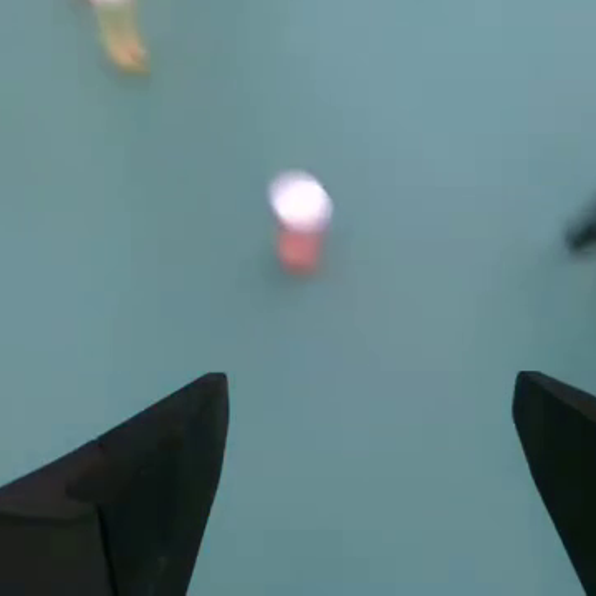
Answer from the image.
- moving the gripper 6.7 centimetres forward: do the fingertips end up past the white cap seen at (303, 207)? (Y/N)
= N
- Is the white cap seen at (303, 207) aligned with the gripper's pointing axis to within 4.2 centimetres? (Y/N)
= Y
